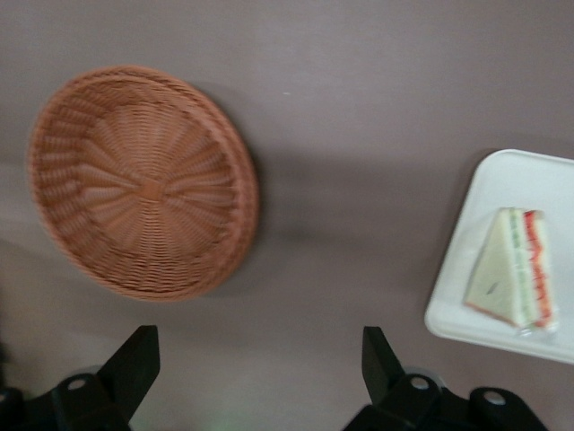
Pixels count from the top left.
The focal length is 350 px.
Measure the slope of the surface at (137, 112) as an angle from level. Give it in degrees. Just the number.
7

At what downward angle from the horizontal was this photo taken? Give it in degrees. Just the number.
71

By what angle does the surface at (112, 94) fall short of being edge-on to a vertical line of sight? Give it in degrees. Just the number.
34

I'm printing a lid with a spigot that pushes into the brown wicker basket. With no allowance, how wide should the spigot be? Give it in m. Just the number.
0.275

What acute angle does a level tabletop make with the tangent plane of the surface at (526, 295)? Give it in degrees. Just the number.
47

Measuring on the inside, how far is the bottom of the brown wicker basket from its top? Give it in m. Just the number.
0.045

